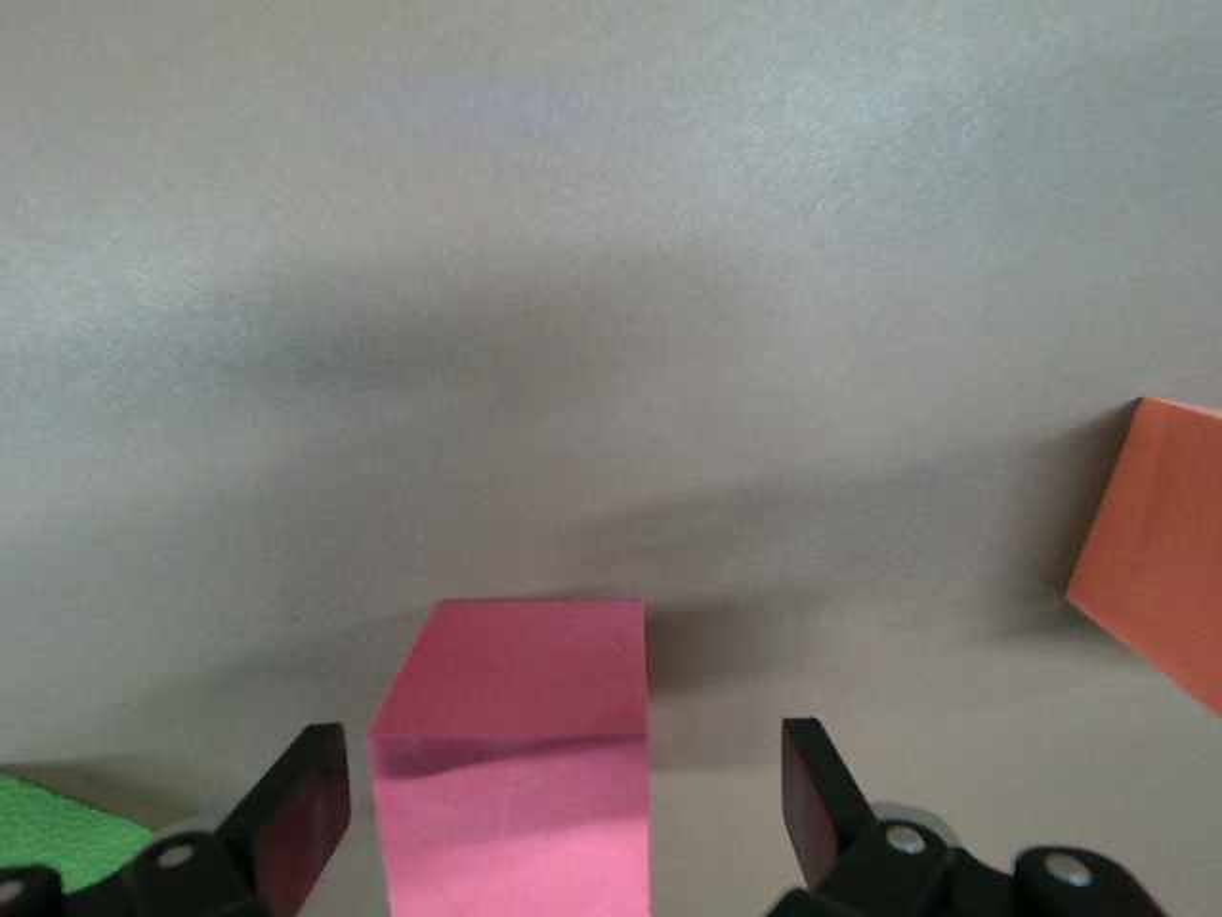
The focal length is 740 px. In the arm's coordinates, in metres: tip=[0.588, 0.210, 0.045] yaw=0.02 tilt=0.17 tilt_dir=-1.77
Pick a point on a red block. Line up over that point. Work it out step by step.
Red block: at (516, 755)
Where the gripper would land: (567, 730)
Offset right in the image ≈ -0.009 m
Offset up in the image ≈ 0.007 m (as if seen from straight overhead; perspective puts the point's pixel below the landing spot)
Image right, in the arm's axes = (cos(yaw), sin(yaw)) = (cos(0.02), sin(0.02)) = (1.000, 0.020)
Image up, in the arm's axes = (-sin(yaw), cos(yaw)) = (-0.020, 1.000)
Move = offset right × image right + offset up × image up = -0.009 × (1.000, 0.020) + 0.007 × (-0.020, 1.000) = (-0.009, 0.007) m
New position = tip + move = (0.588, 0.210) + (-0.009, 0.007) = (0.579, 0.217) m
Distance to move = √((-0.009)² + 0.007²) = 0.011 m
Lined up before moving (within 0.02 m)? 0.011 < 0.02, so yes
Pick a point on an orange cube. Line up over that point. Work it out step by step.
Orange cube: at (1156, 574)
Where the gripper would land: (567, 730)
Offset right in the image ≈ 0.139 m
Offset up in the image ≈ 0.028 m
Image right, in the arm's axes = (cos(yaw), sin(yaw)) = (cos(0.02), sin(0.02)) = (1.000, 0.020)
Image up, in the arm's axes = (-sin(yaw), cos(yaw)) = (-0.020, 1.000)
Move = offset right × image right + offset up × image up = 0.139 × (1.000, 0.020) + 0.028 × (-0.020, 1.000) = (0.138, 0.031) m
New position = tip + move = (0.588, 0.210) + (0.138, 0.031) = (0.726, 0.241) m
Distance to move = √(0.138² + 0.031²) = 0.141 m
Lined up before moving (within 0.02 m)? 0.141 ≥ 0.02, so no
